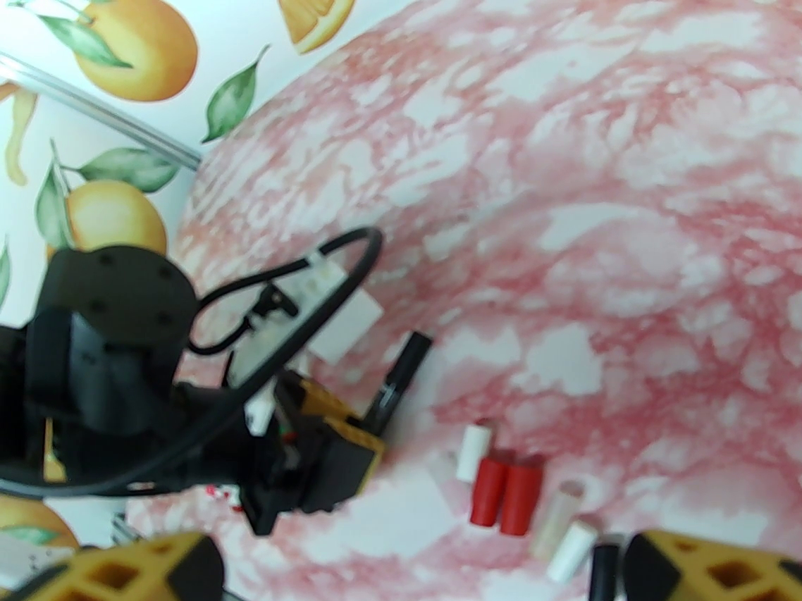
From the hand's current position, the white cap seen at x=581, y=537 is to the right.
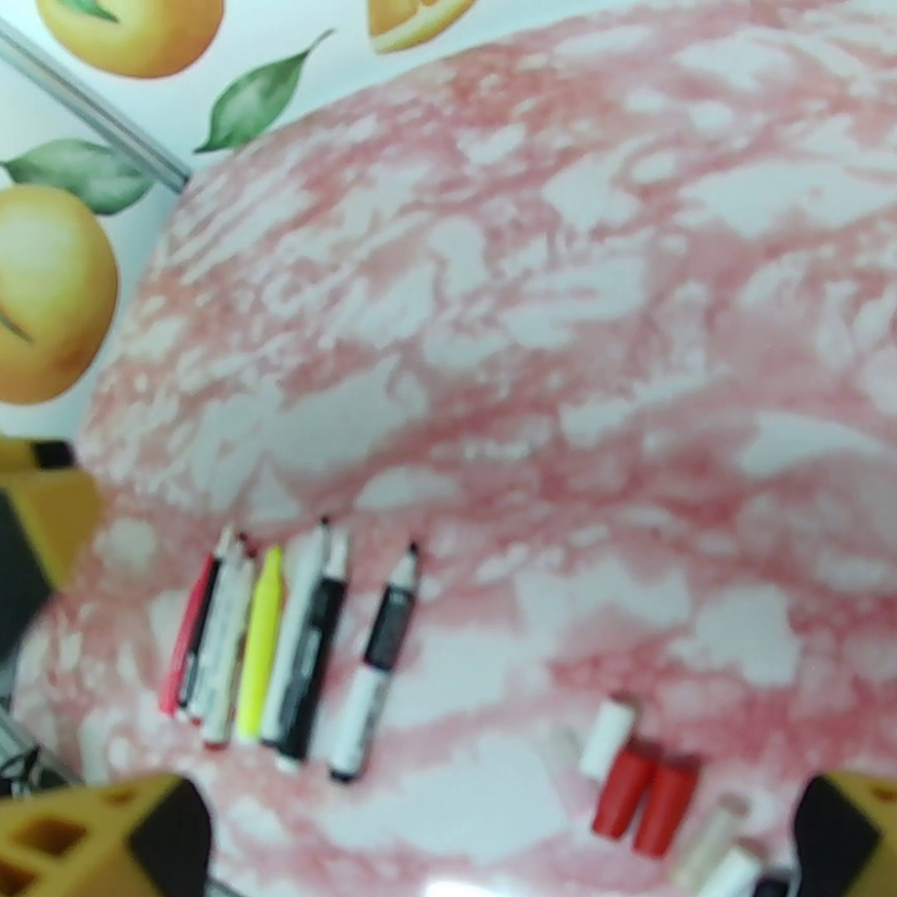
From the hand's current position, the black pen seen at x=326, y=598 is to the left.
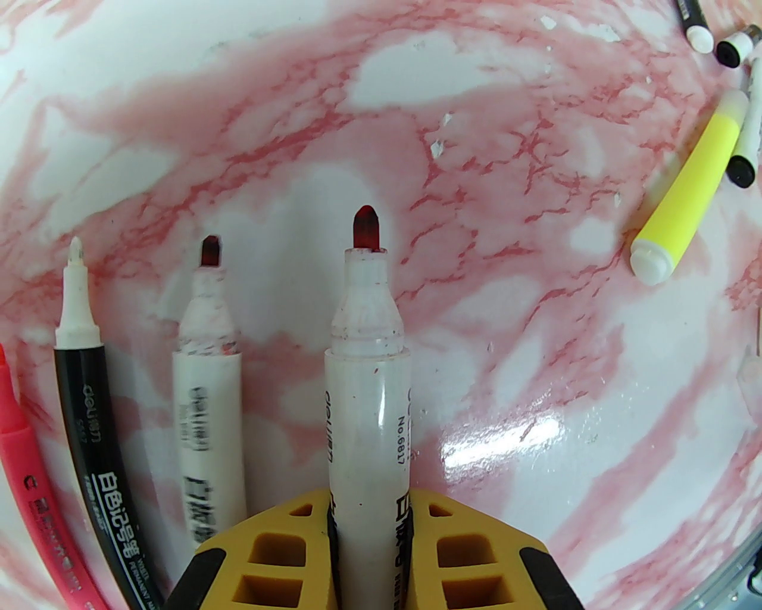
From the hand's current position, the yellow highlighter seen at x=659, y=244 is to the right.
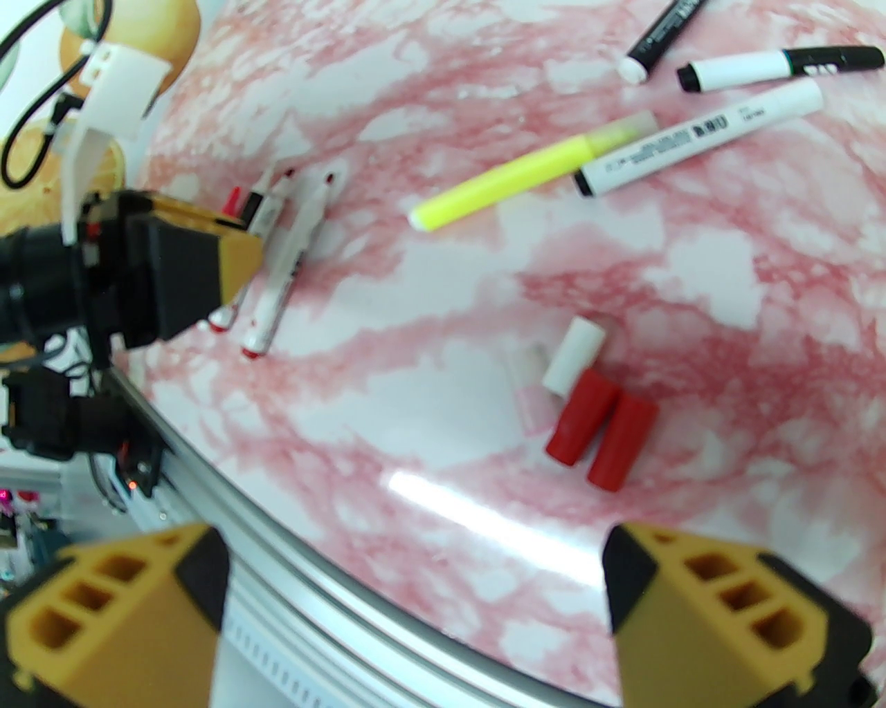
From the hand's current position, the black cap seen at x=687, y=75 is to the right.
